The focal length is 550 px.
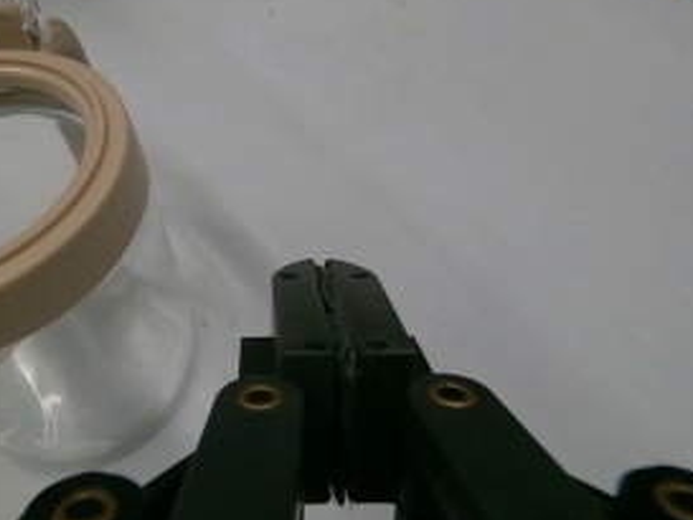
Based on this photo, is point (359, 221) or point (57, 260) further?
point (359, 221)

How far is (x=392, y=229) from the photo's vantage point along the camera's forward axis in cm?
22.2

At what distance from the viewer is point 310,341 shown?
8.2 centimetres

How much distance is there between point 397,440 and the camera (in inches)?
3.09

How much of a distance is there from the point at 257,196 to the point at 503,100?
5.01 inches

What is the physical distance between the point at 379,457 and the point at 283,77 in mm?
232

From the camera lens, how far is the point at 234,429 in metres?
0.064

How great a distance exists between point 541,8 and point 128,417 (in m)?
0.297

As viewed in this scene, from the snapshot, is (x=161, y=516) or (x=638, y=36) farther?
(x=638, y=36)

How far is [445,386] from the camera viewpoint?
2.93 inches

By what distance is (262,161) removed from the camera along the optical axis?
0.241 metres

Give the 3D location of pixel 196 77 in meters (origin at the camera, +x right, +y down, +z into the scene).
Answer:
(-0.076, -0.093, 0.272)

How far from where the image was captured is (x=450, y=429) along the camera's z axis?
66 mm

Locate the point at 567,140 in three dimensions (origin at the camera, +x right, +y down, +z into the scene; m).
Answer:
(0.095, -0.052, 0.256)

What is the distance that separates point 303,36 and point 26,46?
0.178 m

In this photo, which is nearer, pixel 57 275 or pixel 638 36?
pixel 57 275

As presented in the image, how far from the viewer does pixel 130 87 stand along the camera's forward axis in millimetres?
266
